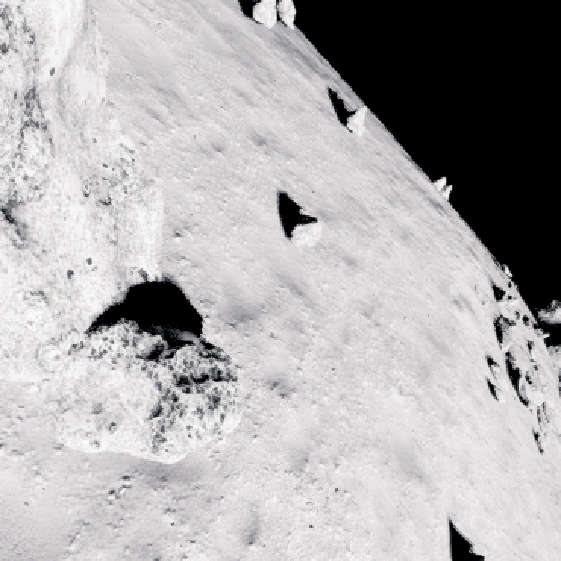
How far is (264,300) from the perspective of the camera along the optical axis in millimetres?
7661

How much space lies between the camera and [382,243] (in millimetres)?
12529

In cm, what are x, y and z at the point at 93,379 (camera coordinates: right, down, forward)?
(-180, 95, 441)

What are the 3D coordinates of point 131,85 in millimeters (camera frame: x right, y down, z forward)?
(-2336, -3007, 7413)

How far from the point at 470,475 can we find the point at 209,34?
36.3 feet

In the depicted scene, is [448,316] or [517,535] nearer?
[517,535]

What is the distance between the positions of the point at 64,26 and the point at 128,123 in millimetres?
3059

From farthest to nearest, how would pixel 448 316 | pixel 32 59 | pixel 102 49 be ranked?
pixel 448 316
pixel 102 49
pixel 32 59

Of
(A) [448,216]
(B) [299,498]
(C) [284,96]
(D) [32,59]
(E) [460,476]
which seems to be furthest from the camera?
(A) [448,216]

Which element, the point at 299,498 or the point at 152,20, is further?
the point at 152,20

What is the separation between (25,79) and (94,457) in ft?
11.0

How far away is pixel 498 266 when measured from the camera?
25.4m

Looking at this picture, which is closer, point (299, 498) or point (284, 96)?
point (299, 498)

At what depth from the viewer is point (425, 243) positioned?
15.3 metres

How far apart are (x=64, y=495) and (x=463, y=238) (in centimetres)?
1917

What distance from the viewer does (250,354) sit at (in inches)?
270

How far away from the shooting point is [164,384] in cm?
467

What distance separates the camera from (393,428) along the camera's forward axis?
9.14 metres

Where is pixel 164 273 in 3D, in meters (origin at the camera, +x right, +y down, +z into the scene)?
(-1.53, -0.08, 6.18)

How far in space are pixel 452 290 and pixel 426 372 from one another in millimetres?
4963

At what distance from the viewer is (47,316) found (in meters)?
3.97

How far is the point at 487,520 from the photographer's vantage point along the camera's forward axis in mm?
10885

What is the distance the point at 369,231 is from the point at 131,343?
850 centimetres
